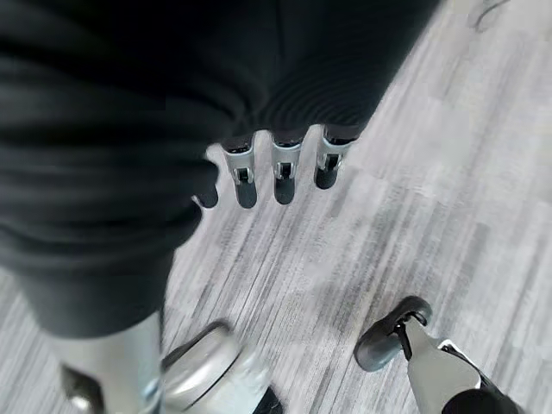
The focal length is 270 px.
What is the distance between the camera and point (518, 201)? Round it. 57 cm
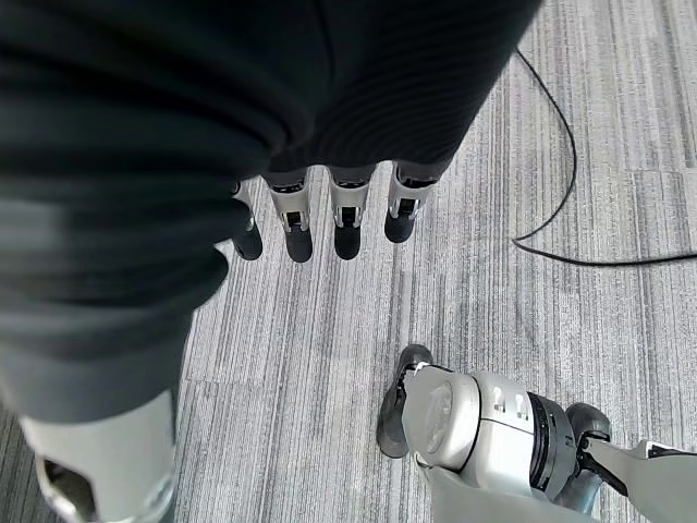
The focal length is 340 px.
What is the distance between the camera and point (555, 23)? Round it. 72 cm
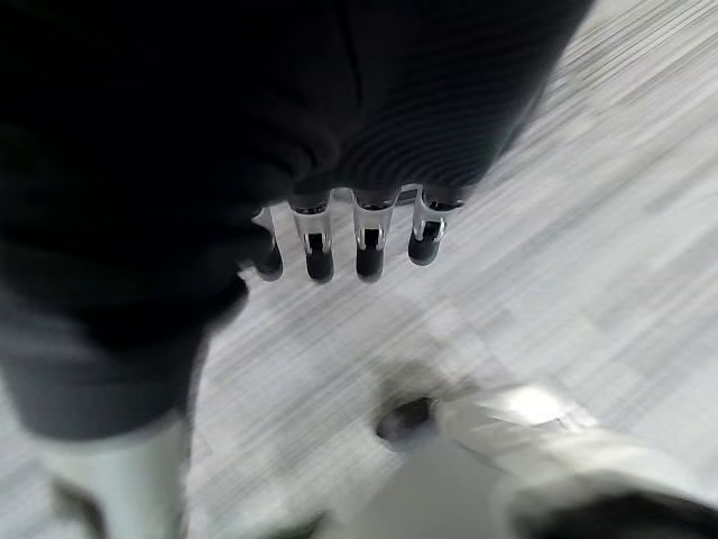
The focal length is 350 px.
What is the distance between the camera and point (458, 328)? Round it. 54 cm
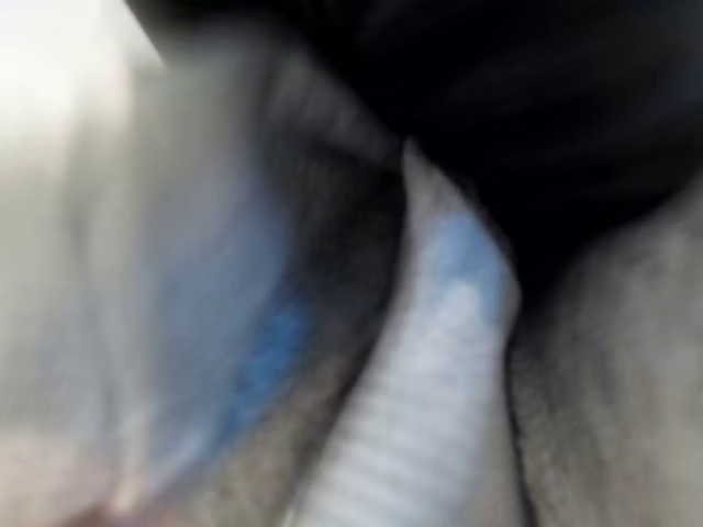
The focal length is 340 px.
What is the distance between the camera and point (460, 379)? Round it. 7 cm
